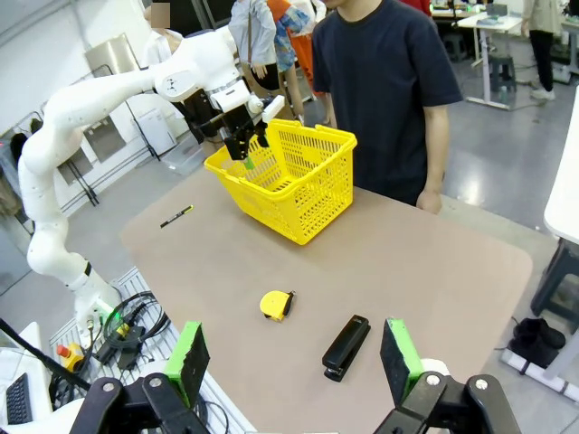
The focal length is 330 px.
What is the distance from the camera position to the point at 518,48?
3.67 metres

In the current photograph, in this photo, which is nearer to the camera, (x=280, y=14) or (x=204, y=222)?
(x=204, y=222)

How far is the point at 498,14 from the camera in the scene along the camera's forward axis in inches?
92.24

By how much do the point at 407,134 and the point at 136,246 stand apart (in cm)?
93.1

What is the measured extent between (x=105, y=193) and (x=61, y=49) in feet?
6.85

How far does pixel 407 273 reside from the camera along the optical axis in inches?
24.93

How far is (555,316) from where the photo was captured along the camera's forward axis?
1200 millimetres

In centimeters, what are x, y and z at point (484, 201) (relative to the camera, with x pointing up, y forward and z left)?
(15.5, 195.8, -132.3)

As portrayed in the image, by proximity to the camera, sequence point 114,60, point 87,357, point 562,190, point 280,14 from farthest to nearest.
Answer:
point 114,60 → point 280,14 → point 87,357 → point 562,190

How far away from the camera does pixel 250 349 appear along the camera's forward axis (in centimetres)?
61.2

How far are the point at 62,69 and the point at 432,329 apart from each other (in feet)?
15.22

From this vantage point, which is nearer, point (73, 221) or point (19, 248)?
point (19, 248)

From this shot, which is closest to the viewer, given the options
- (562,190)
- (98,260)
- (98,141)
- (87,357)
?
(562,190)

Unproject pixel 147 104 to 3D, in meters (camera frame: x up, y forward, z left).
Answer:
(1.612, 3.935, 1.924)

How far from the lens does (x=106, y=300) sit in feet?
3.25

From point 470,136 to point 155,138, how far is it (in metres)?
3.70

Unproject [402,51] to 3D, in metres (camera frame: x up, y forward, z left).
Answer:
(0.437, 0.720, -0.285)

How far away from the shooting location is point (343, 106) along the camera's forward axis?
0.95 metres

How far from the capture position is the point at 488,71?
8.278 feet

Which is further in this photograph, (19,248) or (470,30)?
(470,30)

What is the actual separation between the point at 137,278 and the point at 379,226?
0.88 m

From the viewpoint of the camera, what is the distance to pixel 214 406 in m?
0.68

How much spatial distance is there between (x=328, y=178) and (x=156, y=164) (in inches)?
149.33
